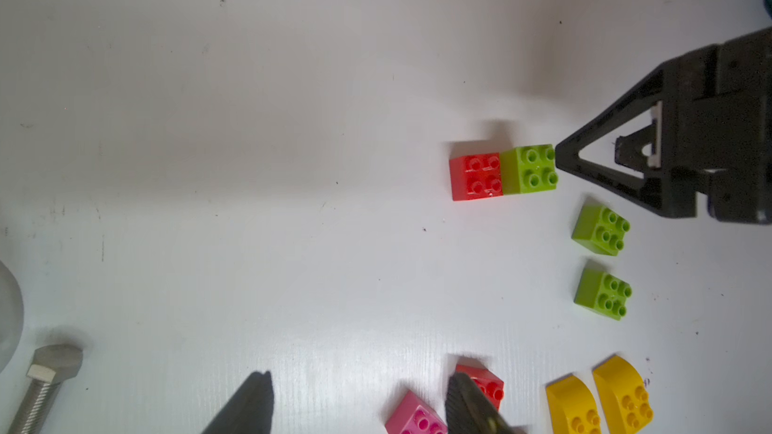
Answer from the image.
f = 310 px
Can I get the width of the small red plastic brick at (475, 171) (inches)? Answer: around 1.5 in
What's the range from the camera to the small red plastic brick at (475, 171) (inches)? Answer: around 9.5 in
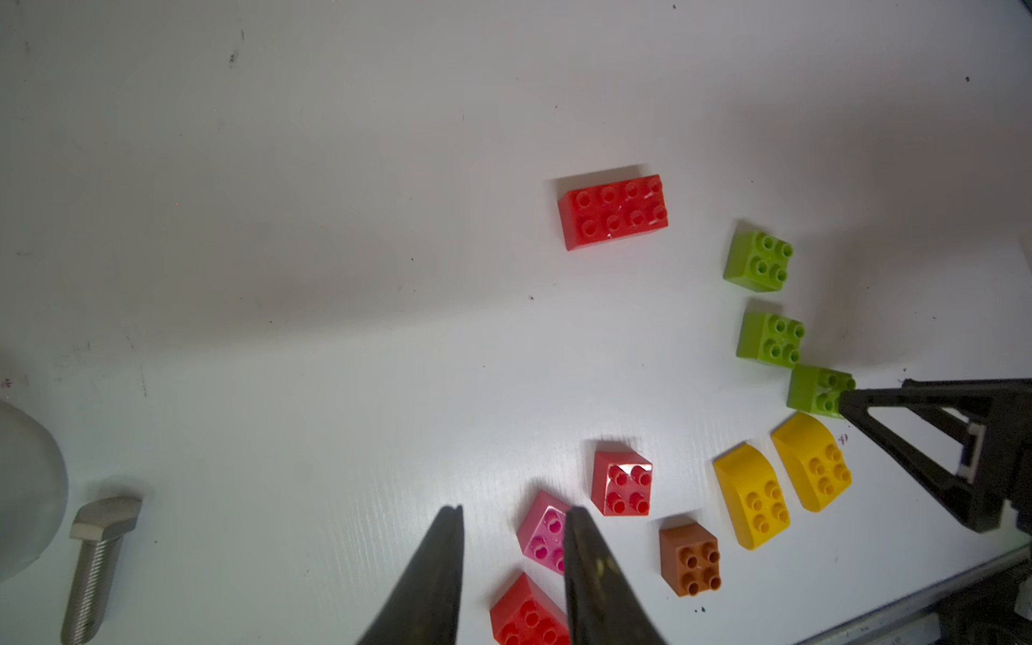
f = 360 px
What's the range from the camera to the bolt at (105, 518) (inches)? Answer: around 6.9 in
